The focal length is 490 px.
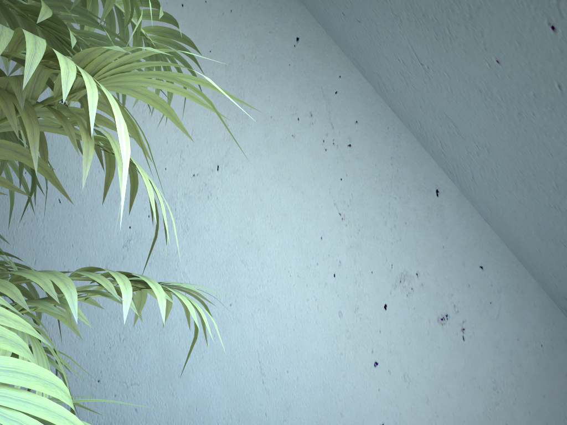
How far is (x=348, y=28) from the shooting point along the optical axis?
1339 mm

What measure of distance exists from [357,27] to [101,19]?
0.92m

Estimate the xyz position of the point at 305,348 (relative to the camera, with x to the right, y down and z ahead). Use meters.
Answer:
(0.06, 0.39, 1.41)

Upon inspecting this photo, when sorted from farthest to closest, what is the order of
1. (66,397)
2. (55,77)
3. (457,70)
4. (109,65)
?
(457,70)
(55,77)
(109,65)
(66,397)

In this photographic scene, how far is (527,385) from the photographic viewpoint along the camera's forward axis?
1.44 meters

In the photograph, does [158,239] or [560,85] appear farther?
[158,239]

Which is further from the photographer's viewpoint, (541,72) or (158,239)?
(158,239)

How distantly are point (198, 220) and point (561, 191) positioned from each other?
0.92m

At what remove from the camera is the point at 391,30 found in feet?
3.81

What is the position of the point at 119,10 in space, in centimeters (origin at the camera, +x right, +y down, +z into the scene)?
(-24, -29, 71)

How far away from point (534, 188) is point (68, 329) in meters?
1.26

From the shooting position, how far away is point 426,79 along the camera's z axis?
1181 millimetres

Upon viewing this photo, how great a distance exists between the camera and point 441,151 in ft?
4.54

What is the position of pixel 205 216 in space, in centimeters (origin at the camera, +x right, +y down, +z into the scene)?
(-23, 1, 142)

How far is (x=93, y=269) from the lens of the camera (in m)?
0.46

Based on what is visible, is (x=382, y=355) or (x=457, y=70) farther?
(x=382, y=355)

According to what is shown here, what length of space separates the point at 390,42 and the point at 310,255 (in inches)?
24.2

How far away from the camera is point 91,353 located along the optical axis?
1.38 m

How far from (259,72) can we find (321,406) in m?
0.99

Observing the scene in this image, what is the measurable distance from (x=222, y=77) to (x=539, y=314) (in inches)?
46.0

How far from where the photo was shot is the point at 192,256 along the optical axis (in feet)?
4.64

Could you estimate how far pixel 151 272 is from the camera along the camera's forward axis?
140 centimetres

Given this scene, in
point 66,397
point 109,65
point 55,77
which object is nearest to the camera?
point 66,397
